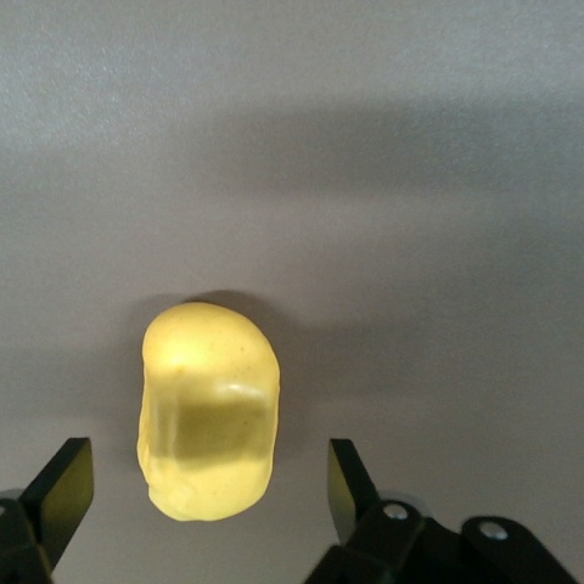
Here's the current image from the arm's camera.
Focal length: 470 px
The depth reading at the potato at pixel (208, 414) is 17.0 centimeters.
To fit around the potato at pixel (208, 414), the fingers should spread 5.3 centimeters.
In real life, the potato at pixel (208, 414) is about 8.2 centimeters long.
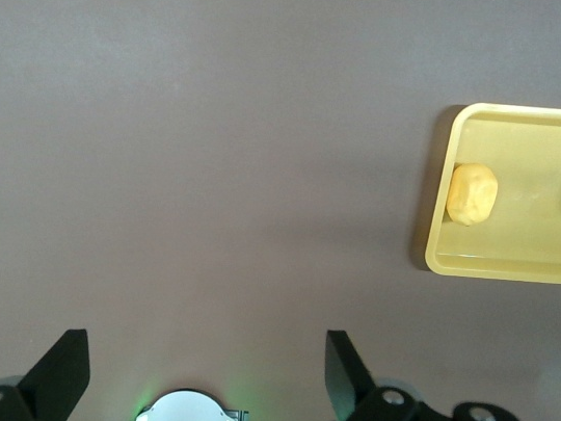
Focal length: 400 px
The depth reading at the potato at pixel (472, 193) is 56.6 centimeters.
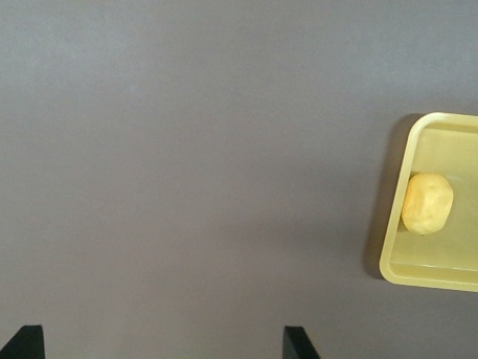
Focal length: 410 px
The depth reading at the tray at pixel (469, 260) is 62.8 centimeters.
